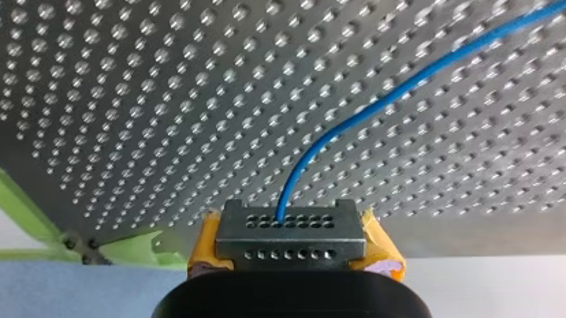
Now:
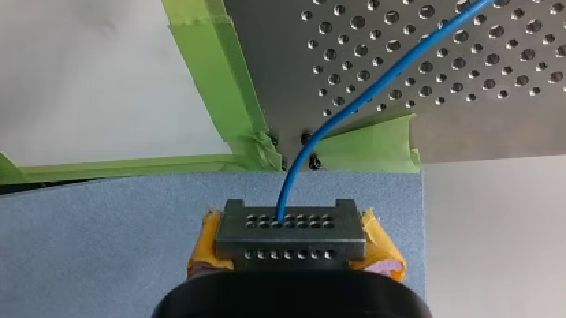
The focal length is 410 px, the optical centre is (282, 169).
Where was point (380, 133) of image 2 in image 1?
[139, 243]
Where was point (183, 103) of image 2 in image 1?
out of view
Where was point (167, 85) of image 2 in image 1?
out of view
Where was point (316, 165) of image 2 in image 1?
[108, 262]
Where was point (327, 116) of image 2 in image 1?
[100, 230]
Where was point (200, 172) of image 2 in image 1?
[34, 260]
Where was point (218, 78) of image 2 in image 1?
[11, 202]
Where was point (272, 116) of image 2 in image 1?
[61, 228]
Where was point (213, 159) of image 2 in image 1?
[37, 252]
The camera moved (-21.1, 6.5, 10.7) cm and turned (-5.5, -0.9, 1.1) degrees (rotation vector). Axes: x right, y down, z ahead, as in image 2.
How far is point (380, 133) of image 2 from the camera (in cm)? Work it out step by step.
Same point in image 1: (139, 243)
Lens distortion: small
Corrected for the turn = (139, 243) rotated by (5.5, 0.9, -1.1) degrees = (149, 205)
Disparity in x = 149 - 380 = -231 px
Pixels from centre = 149 - 282 = -133 px
Depth = (focal length · move right - pixels from centre · move ahead) / disparity = (410 · (-21.1) - (-133) · 10.7) / (-231) = (-8651 - (-1423.1)) / (-231) = -7227.9 / (-231) = 31.3 cm
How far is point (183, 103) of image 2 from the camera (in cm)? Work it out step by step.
Same point in image 1: out of view, so can't triangulate
Depth by eye ≈ 32.9 cm
